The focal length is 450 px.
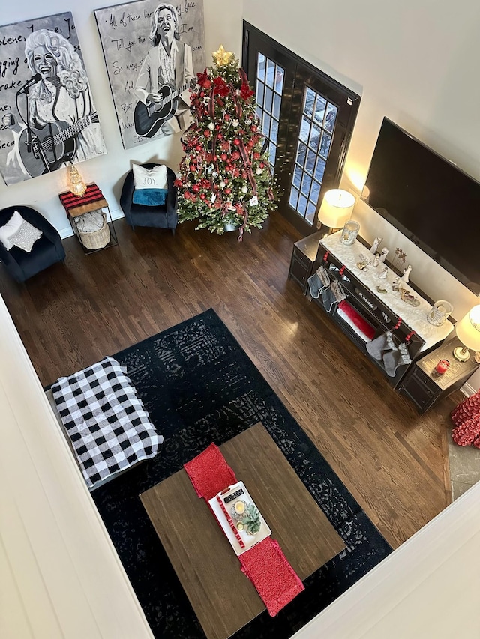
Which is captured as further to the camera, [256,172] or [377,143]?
[256,172]

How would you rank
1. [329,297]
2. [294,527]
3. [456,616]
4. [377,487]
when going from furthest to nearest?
[329,297], [377,487], [294,527], [456,616]

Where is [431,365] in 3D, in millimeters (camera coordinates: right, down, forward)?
(1660, 403, 3889)

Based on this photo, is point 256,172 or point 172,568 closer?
point 172,568

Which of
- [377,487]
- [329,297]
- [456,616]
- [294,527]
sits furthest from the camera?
[329,297]

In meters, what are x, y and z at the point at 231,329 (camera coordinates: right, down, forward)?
(-0.09, 0.11, 4.72)

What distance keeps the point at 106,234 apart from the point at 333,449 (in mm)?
3458

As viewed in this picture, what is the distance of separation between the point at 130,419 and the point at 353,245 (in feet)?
8.72

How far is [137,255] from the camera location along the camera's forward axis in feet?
17.5

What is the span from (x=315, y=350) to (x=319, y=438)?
0.94 meters

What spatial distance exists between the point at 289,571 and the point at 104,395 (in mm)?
1922

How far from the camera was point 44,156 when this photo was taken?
15.1 ft

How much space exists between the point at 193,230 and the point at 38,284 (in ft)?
6.31

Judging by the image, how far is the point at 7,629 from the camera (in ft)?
1.99

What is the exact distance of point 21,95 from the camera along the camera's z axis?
4.10 metres

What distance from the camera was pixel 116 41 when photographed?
13.9ft

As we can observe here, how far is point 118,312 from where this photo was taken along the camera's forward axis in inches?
190

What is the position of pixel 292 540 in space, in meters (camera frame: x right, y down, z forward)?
(0.36, 1.55, 3.14)

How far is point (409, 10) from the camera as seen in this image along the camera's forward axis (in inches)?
126

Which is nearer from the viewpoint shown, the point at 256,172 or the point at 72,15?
the point at 72,15

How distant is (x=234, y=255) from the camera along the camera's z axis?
539 centimetres

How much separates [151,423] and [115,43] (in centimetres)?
355

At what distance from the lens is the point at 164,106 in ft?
16.3
